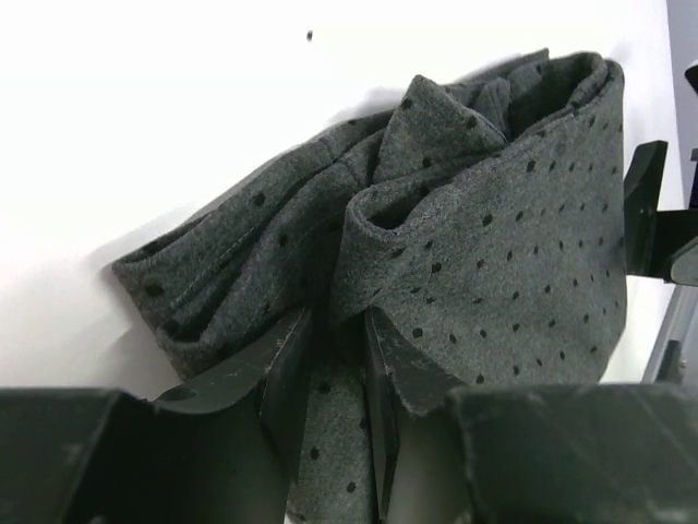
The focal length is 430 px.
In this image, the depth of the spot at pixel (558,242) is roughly 0.196 m.
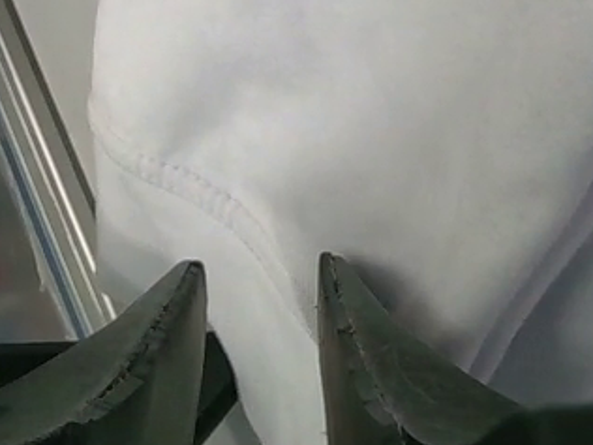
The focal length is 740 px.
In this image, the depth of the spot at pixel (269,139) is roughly 0.166 m.
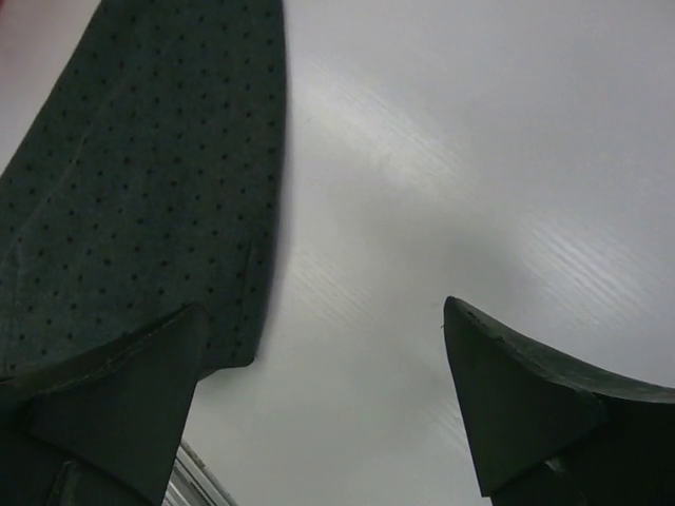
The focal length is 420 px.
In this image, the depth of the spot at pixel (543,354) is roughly 0.092 m.
